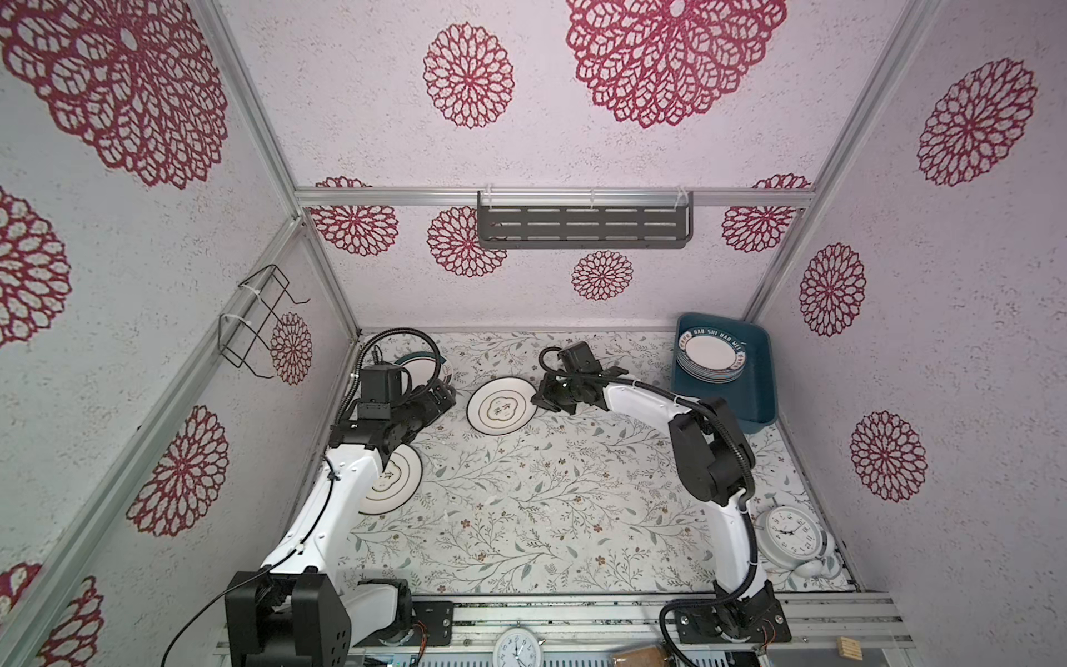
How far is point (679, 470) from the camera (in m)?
0.610
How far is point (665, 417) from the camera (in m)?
0.613
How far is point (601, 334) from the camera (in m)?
1.247
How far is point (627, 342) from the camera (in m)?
1.224
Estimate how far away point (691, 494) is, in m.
0.611
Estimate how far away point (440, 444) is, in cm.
100.2
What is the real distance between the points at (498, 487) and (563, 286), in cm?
58.8
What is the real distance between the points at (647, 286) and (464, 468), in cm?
71.6
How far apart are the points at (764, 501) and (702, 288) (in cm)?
59.3
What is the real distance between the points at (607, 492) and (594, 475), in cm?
4.9
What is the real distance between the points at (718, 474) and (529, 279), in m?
0.759
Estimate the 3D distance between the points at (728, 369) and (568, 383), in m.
0.487
